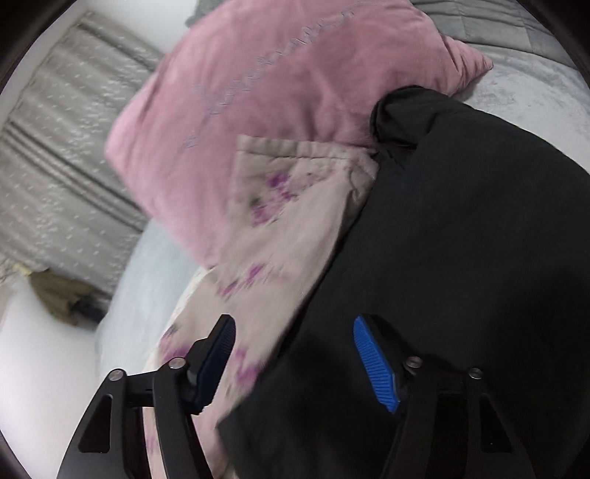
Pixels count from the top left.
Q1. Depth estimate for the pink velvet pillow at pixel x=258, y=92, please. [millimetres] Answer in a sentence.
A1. The distance between the lens and the pink velvet pillow at pixel x=258, y=92 is 184 mm.

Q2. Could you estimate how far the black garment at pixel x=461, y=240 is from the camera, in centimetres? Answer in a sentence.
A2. The camera sees the black garment at pixel x=461, y=240 at a depth of 9 cm.

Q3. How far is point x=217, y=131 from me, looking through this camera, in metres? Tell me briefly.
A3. The depth of point x=217, y=131 is 0.21 m.

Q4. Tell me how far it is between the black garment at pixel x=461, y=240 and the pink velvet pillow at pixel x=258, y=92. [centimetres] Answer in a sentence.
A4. The real-world distance between the black garment at pixel x=461, y=240 and the pink velvet pillow at pixel x=258, y=92 is approximately 22 cm.

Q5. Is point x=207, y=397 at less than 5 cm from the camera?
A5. no

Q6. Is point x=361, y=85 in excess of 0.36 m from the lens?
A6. no

